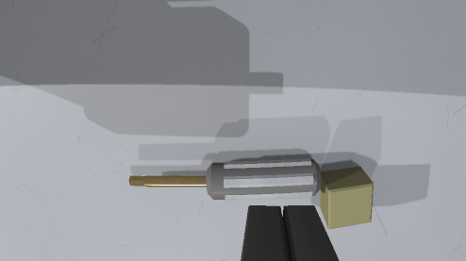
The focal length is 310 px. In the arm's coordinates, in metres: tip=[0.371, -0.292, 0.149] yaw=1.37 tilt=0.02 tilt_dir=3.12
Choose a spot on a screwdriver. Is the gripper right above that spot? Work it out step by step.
Screwdriver: pixel (247, 180)
Going straight down, the gripper lands at: (267, 134)
Offset right in the picture ≈ -0.011 m
Offset up in the picture ≈ -0.018 m
Picture right, in the arm's axes = (cos(yaw), sin(yaw)) = (cos(1.37), sin(1.37)) = (0.199, 0.980)
Picture up, in the arm's axes = (-sin(yaw), cos(yaw)) = (-0.980, 0.199)
Move = offset right × picture right + offset up × picture up = -0.011 × (0.199, 0.980) + (-0.018) × (-0.980, 0.199) = (0.015, -0.014) m
Goal = tip + move = (0.371, -0.292) + (0.015, -0.014) = (0.386, -0.306) m
Distance to move = √(0.015² + (-0.014)²) = 0.021 m
Lined up (within 0.02 m)? 0.021 ≥ 0.02, so no
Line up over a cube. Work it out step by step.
Cube: pixel (346, 197)
Going straight down, the gripper lands at: (267, 134)
Offset right in the picture ≈ 0.043 m
Offset up in the picture ≈ -0.027 m
Picture right, in the arm's axes = (cos(yaw), sin(yaw)) = (cos(1.37), sin(1.37)) = (0.199, 0.980)
Picture up, in the arm's axes = (-sin(yaw), cos(yaw)) = (-0.980, 0.199)
Move = offset right × picture right + offset up × picture up = 0.043 × (0.199, 0.980) + (-0.027) × (-0.980, 0.199) = (0.035, 0.037) m
Goal = tip + move = (0.371, -0.292) + (0.035, 0.037) = (0.406, -0.255) m
Distance to move = √(0.035² + 0.037²) = 0.051 m
Lined up before the move (within 0.02 m)? 0.051 ≥ 0.02, so no
